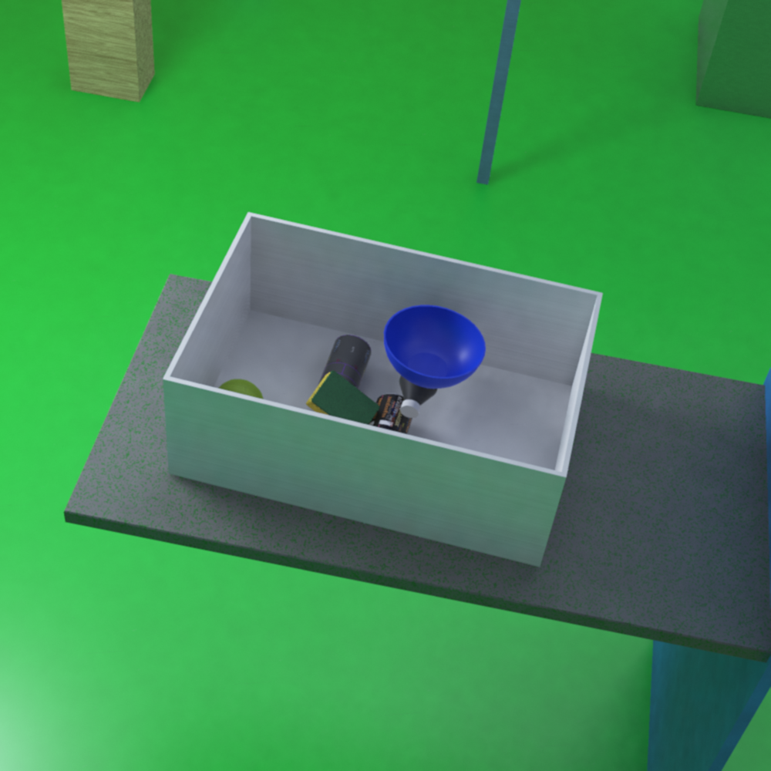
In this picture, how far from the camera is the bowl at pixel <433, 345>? 7.0 ft
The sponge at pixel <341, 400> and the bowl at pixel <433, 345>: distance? 0.6 ft
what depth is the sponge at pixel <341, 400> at 6.8 ft
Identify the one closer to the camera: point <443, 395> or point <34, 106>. point <443, 395>
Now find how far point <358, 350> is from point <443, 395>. 0.5 ft
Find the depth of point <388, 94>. 14.1 ft
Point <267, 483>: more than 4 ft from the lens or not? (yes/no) yes
